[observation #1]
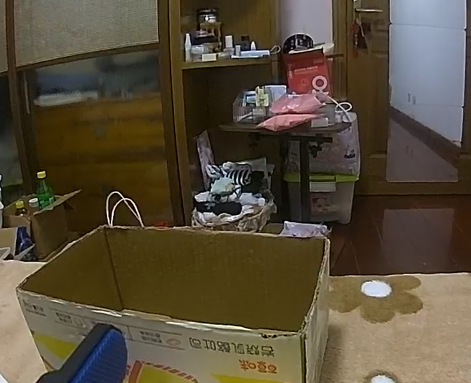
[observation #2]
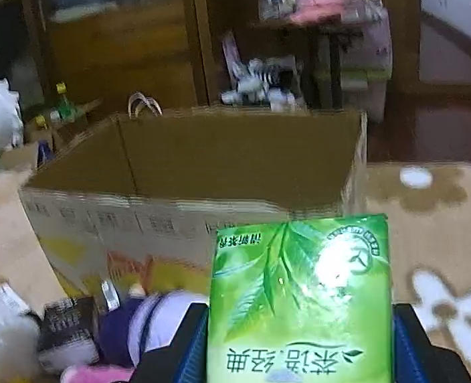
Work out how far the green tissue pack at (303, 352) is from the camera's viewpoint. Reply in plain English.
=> About 0.09 meters from the camera.
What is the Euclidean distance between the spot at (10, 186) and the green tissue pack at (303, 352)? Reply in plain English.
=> The distance is about 0.60 meters.
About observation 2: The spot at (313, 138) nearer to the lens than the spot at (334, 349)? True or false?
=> false
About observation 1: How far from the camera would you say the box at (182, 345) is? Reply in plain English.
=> Roughly 0.26 meters from the viewpoint.
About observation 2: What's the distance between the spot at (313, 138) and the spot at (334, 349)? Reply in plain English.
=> ~0.26 meters
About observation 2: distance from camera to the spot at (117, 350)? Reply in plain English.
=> The camera is 0.25 meters from the spot at (117, 350).
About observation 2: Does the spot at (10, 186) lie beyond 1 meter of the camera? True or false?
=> false
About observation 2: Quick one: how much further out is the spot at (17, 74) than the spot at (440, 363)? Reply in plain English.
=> Something like 1.58 meters.
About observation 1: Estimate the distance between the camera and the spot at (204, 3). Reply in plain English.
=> It's about 1.50 meters away.
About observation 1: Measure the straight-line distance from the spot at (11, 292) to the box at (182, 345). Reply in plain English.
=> approx 0.39 meters
